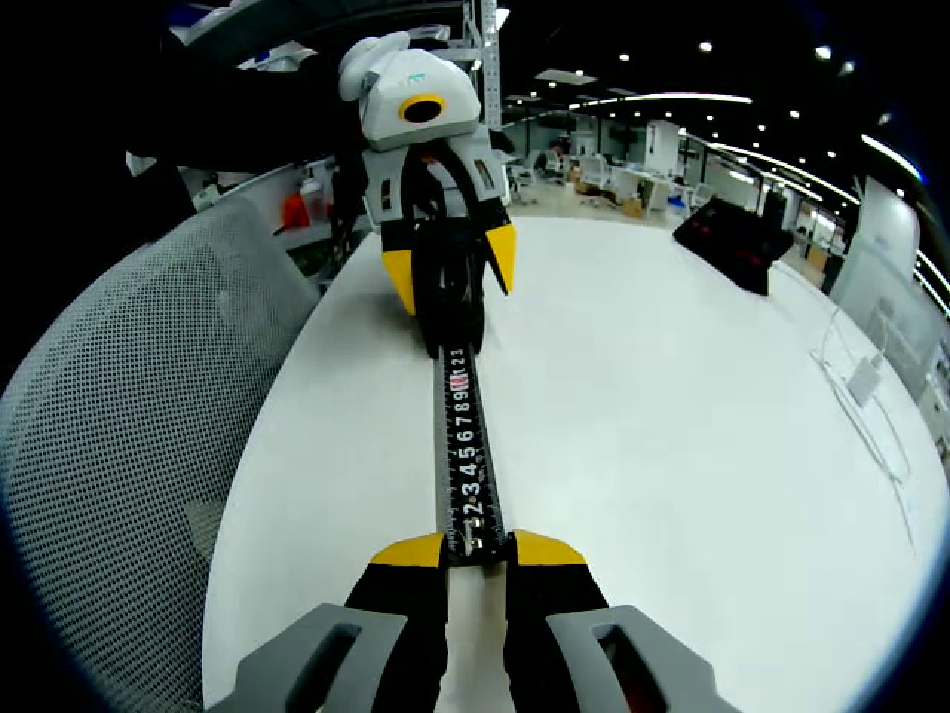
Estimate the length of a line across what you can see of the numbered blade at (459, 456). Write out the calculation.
Actual size ≈ 2.5 cm
Edges: (437, 460), (488, 451)
Size in the image = √((488 − 437)² + (460 − 451)²) = 52 px
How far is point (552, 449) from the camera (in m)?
0.16
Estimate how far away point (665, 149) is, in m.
3.30
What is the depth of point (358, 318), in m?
0.27
